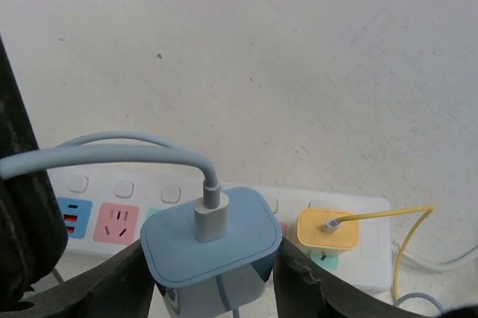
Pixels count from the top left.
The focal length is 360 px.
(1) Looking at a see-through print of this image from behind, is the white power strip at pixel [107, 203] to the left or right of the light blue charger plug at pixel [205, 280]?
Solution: Right.
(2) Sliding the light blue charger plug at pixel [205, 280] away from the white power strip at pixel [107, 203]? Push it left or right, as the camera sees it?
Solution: Right.
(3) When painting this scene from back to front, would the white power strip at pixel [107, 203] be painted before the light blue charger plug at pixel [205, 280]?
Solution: Yes.
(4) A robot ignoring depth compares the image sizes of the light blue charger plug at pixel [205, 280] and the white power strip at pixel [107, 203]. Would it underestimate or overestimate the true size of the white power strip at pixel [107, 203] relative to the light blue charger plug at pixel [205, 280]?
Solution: Underestimate.
